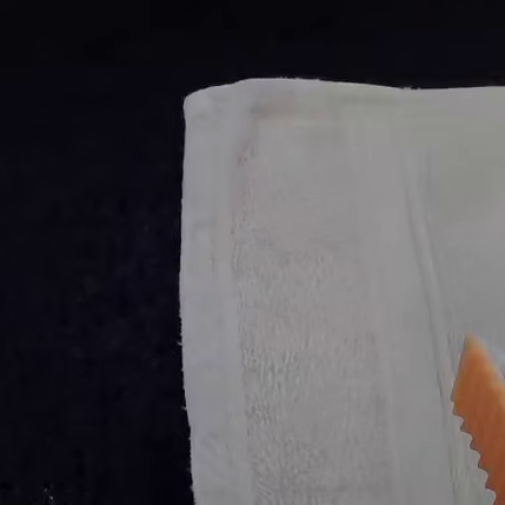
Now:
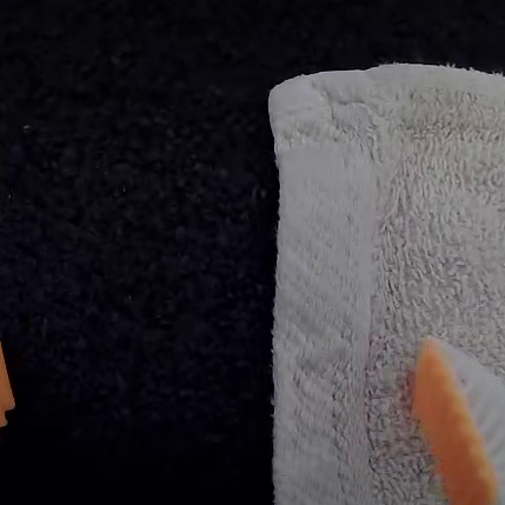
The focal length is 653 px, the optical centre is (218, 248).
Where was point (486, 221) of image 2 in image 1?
[298, 157]
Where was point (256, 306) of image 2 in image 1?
[170, 199]
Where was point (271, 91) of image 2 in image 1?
[182, 98]
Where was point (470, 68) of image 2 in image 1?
[298, 79]
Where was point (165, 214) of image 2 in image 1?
[127, 158]
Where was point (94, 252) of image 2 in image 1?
[92, 176]
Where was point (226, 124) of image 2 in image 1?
[159, 115]
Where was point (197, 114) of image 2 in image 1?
[144, 111]
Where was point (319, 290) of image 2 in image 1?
[201, 190]
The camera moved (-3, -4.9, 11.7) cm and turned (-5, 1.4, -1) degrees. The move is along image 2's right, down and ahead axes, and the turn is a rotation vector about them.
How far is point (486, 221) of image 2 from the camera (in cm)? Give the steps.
Match in image 1: (298, 157)
Lens distortion: too large to triangulate
Estimated depth ≈ 12.2 cm
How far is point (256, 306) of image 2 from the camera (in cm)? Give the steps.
Match in image 1: (170, 199)
Lens distortion: small
Corrected for the turn = (170, 199) rotated by (5, -1.4, 1) degrees = (155, 140)
Parallax in y = 140 − 306 = -166 px
Pixels from centre = 140 − 248 = -108 px
Depth = (focal length × move down − pixels from centre × move ahead) ÷ parallax = (653 × (-4.9) − (-108) × 11.7) ÷ (-166) = (-3199.7 − (-1263.6)) ÷ (-166) = -1936.1 ÷ (-166) = 11.7 cm
